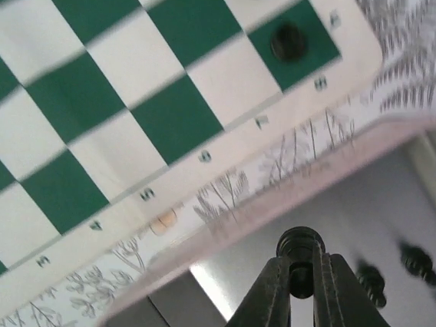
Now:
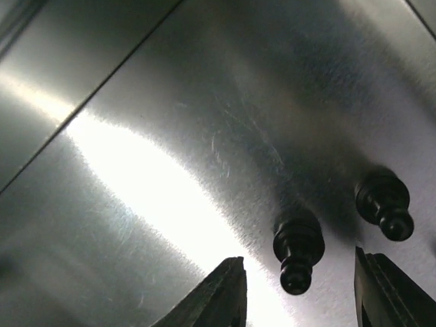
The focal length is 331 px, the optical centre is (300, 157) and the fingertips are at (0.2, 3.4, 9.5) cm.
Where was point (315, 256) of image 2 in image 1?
[380, 287]
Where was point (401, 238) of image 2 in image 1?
[434, 284]
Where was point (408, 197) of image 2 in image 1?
[432, 263]
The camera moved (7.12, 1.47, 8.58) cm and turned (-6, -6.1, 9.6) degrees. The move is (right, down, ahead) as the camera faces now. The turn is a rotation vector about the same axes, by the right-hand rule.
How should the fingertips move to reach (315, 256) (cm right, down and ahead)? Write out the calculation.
Same point in image 1: (380, 287)
Lens distortion: small
With the camera's turn undone = (380, 287) rotated by (6, 6.1, -9.6) degrees = (433, 234)
Shift in x = 433 - 315 = 118 px
Pixels from centre = 433 - 300 = 133 px
Depth = (focal length · move right - pixels from centre · move ahead) / shift = (331 · 7.12 - 133 · 8.58) / 118 = (2356.72 - 1141.14) / 118 = 1215.58 / 118 = 10.3 cm
Right of the camera = (x - centre x) · depth / focal length = (315 - 300) · 10.3 / 331 = 0.5 cm
Down from the camera = (y - centre y) · depth / focal length = (256 - 157) · 10.3 / 331 = 3.1 cm
Offset = (right, down, depth) - fingertips = (0.5, 3.1, 10.3) - (0.2, 3.4, 9.5) = (0.3, -0.3, 0.8) cm
Between the fingers? maybe
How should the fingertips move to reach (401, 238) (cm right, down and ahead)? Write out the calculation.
Same point in image 1: (434, 284)
Lens distortion: small
With the camera's turn undone = (434, 284) rotated by (6, 6.1, -9.6) degrees = (489, 224)
Shift in x = 489 - 401 = 88 px
Pixels from centre = 489 - 300 = 189 px
Depth = (focal length · move right - pixels from centre · move ahead) / shift = (331 · 7.12 - 189 · 8.58) / 88 = (2356.72 - 1621.62) / 88 = 735.1 / 88 = 8.4 cm
Right of the camera = (x - centre x) · depth / focal length = (401 - 300) · 8.4 / 331 = 2.6 cm
Down from the camera = (y - centre y) · depth / focal length = (238 - 157) · 8.4 / 331 = 2.1 cm
Offset = (right, down, depth) - fingertips = (2.6, 2.1, 8.4) - (0.2, 3.4, 9.5) = (2.4, -1.3, -1.1) cm
Between the fingers? maybe
